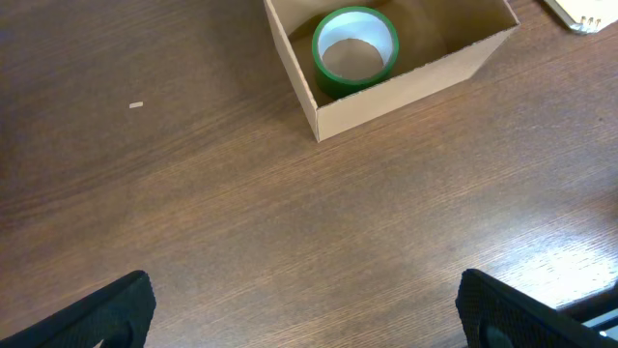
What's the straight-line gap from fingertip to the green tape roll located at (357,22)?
Something like 12.8 in.
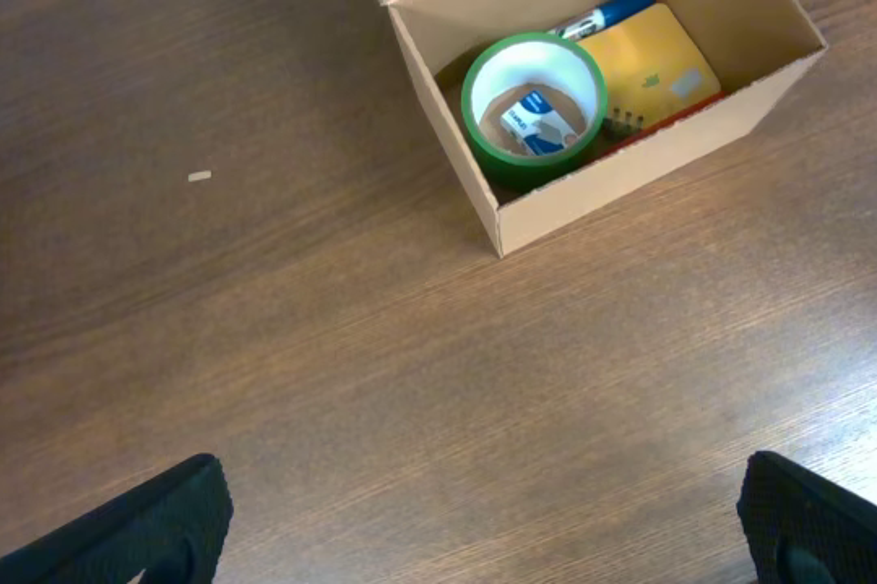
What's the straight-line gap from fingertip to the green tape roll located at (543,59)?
Something like 12.4 in.
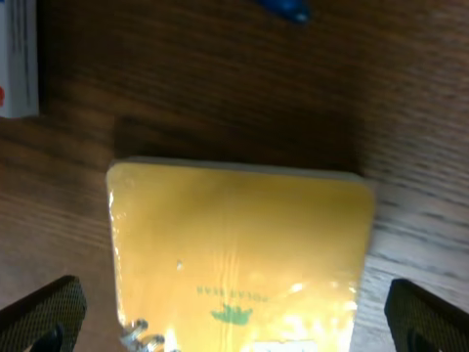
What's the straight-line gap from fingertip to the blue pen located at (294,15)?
Something like 3.2 in.
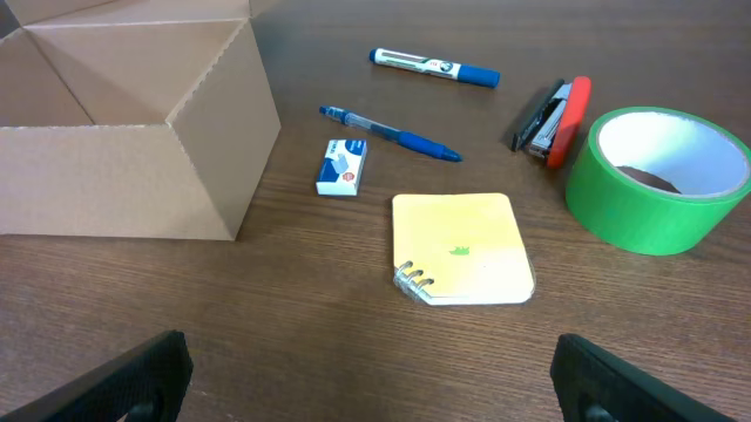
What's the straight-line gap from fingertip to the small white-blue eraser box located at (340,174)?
Something like 8.1 in.
